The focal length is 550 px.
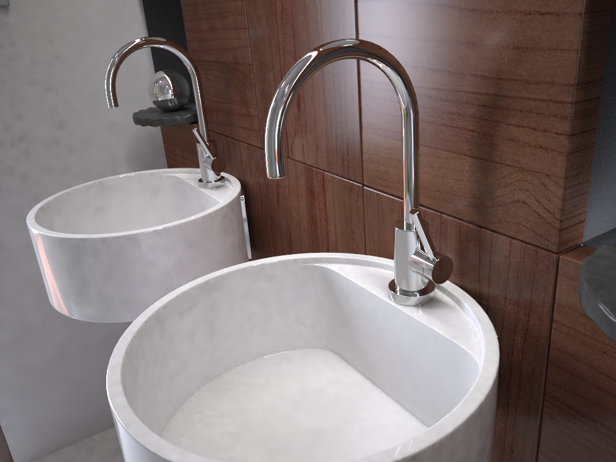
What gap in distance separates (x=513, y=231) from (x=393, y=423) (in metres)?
0.28

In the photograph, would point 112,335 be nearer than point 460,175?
No

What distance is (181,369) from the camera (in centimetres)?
73

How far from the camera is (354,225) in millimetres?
842

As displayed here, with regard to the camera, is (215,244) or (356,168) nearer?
(356,168)

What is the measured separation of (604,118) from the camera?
0.53 meters

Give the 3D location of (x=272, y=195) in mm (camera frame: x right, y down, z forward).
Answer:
(-67, -69, 1059)

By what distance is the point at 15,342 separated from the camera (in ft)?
5.00

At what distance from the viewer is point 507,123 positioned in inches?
21.8

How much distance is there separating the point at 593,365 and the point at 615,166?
20cm

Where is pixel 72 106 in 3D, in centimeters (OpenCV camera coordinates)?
(-61, -32, 143)

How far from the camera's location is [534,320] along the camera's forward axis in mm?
590

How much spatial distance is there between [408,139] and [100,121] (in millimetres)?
1115

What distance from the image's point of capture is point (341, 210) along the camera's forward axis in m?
0.86

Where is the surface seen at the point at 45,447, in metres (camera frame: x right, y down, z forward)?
(-0.79, 0.65, 1.66)

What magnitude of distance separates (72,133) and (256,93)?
2.26 feet

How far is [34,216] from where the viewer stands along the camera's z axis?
1049mm

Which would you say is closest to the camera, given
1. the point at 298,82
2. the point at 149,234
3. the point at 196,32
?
the point at 298,82

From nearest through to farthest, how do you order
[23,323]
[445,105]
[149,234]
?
[445,105] → [149,234] → [23,323]

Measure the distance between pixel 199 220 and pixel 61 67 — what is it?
71 centimetres

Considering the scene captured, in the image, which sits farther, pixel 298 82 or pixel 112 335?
pixel 112 335

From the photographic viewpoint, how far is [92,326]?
1.63 meters

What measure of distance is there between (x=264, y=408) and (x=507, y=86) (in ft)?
1.61
